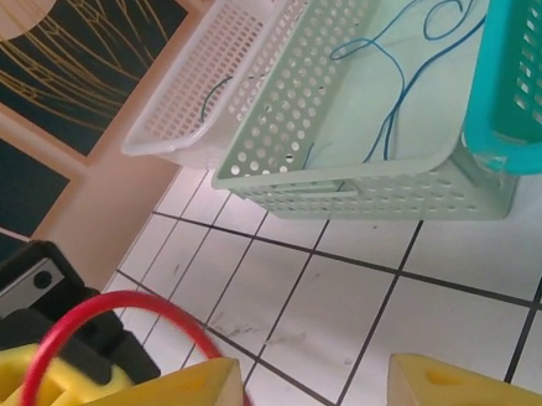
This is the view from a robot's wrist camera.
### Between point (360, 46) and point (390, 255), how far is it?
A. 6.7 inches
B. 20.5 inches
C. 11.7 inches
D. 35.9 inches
C

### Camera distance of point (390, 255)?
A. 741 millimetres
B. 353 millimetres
B

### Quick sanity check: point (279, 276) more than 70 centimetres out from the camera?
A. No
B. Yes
A

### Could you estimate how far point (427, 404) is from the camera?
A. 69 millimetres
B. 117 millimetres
A

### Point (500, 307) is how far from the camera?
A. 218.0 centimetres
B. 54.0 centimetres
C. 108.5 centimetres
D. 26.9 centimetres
D

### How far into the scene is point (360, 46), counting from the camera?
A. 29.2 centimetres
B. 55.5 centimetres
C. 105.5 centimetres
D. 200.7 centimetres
B

